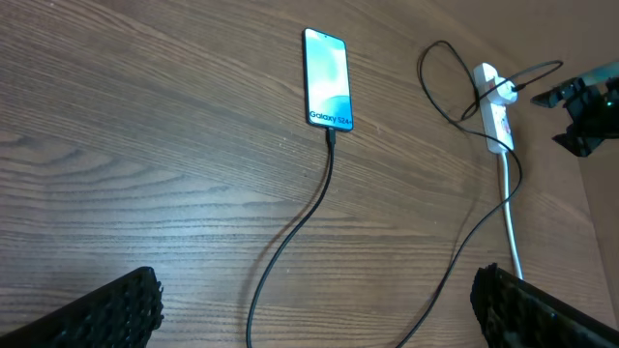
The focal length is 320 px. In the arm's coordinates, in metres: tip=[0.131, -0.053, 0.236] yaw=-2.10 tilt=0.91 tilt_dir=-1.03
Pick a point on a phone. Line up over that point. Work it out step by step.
Phone: at (327, 83)
Spot straight below the gripper: (169, 276)
Error right in the image ≈ 0.177 m
Error up in the image ≈ 0.269 m
Image right, in the arm's axes = (cos(yaw), sin(yaw)) = (cos(-2.10), sin(-2.10)) = (-0.505, -0.863)
Image up, in the arm's axes = (-sin(yaw), cos(yaw)) = (0.863, -0.505)
Move = error right · image right + error up · image up = 0.177 · (-0.505, -0.863) + 0.269 · (0.863, -0.505) = (0.143, -0.289) m
Goal = tip + move = (0.131, -0.053) + (0.143, -0.289) = (0.274, -0.342) m
Length of the move = √(0.143² + (-0.289)²) = 0.322 m
Lined up before the move (within 0.02 m)? 0.322 ≥ 0.02, so no
